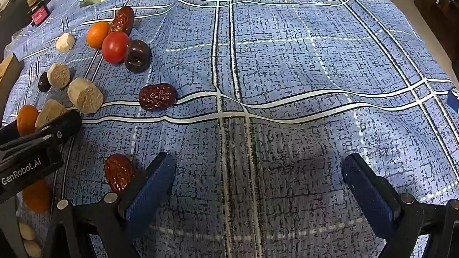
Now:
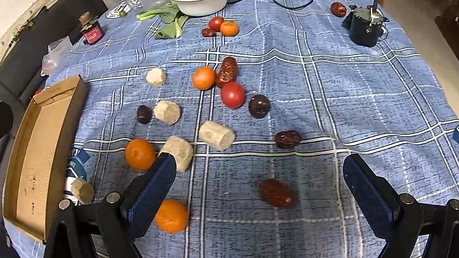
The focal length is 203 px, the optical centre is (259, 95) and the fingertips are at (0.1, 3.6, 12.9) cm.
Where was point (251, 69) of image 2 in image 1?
[154, 20]
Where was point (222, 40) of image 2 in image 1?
out of view
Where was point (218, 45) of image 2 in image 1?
[130, 0]
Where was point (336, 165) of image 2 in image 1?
[223, 140]
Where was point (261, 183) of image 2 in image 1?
[109, 158]
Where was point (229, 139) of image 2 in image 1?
[92, 99]
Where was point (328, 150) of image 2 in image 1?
[210, 113]
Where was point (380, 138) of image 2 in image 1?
[316, 97]
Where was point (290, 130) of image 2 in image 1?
[161, 83]
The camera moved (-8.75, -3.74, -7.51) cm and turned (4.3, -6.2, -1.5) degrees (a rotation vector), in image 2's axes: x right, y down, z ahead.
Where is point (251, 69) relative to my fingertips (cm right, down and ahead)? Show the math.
Same point in image 1: (154, 20)
Lens distortion: too large to triangulate
Estimated depth: about 29.6 cm
Right of the camera = (x - centre x) * depth / focal length = (251 - 259) * 29.6 / 203 = -1.2 cm
Down from the camera = (y - centre y) * depth / focal length = (69 - 95) * 29.6 / 203 = -3.8 cm
Offset = (right, down, depth) - fingertips = (-1.2, -3.8, 29.6) - (0.1, 3.6, 12.9) = (-1.3, -7.4, 16.7) cm
Between the fingers? no
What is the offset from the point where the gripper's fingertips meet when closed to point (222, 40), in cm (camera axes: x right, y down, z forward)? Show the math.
Same point in image 1: out of view, so can't triangulate
Estimated depth: about 33.7 cm
Right of the camera: about -6.2 cm
Down from the camera: about -9.5 cm
Offset = (right, down, depth) - fingertips = (-6.2, -9.5, 33.7) - (0.1, 3.6, 12.9) = (-6.3, -13.1, 20.8) cm
Between the fingers? no
